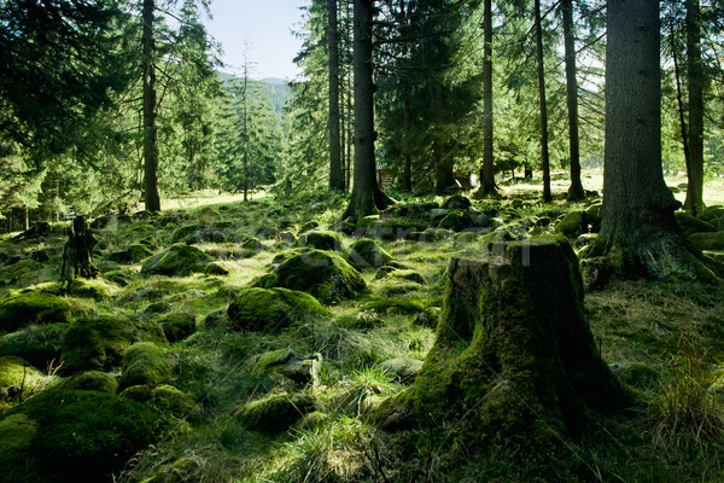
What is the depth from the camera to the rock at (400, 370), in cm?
305.9
